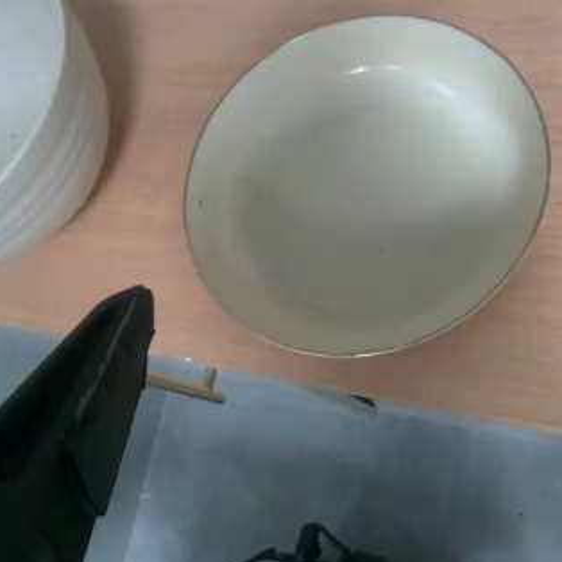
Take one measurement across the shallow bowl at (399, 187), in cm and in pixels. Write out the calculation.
True size ≈ 14.9 cm
Endpoints: (185, 187), (548, 187)
Apparent size = 548 − 185 = 363 px
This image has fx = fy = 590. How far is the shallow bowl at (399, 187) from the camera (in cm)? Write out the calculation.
Depth = focal length × true size / apparent size = 590 × 14.9 / 363 = 24.2 cm
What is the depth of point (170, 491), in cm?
107.0
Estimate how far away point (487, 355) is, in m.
0.221
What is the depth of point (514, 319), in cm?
22.3
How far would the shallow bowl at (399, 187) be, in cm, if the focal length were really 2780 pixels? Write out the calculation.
Depth = focal length × true size / apparent size = 2780 × 14.9 / 363 = 114.1 cm
